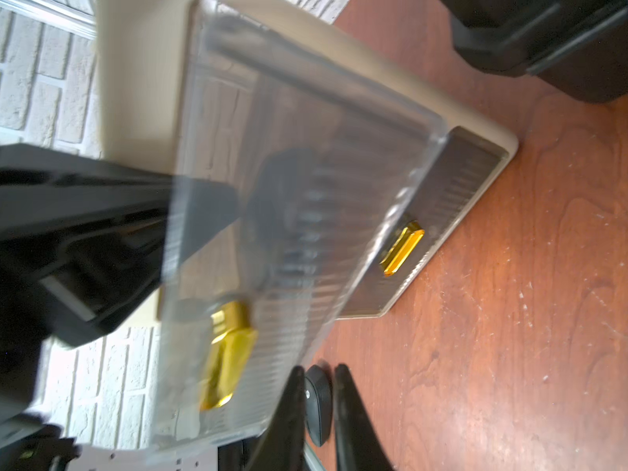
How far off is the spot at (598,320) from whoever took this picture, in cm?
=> approx. 14.7 centimeters
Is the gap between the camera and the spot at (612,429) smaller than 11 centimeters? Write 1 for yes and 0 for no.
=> 0
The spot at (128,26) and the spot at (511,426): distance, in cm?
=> approx. 29.4 centimeters
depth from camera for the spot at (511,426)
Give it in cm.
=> approx. 18.2 centimeters
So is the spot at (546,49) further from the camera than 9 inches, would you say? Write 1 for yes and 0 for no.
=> 0
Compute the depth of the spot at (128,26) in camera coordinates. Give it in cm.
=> approx. 9.4 centimeters
